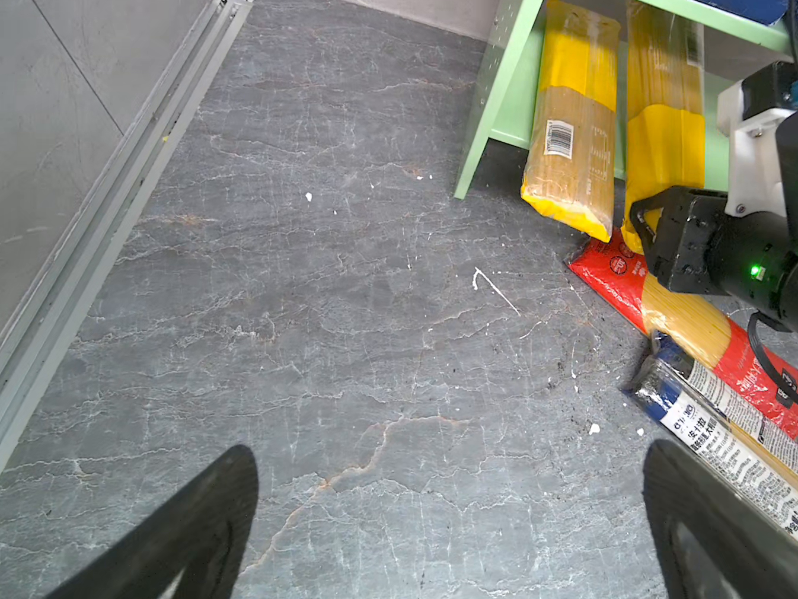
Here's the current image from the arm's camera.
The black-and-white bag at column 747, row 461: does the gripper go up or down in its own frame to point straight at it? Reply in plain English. Go down.
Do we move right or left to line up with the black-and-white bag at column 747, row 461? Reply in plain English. The black-and-white bag at column 747, row 461 lies to the gripper's right.
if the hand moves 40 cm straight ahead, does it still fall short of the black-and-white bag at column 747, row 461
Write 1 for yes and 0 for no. 0
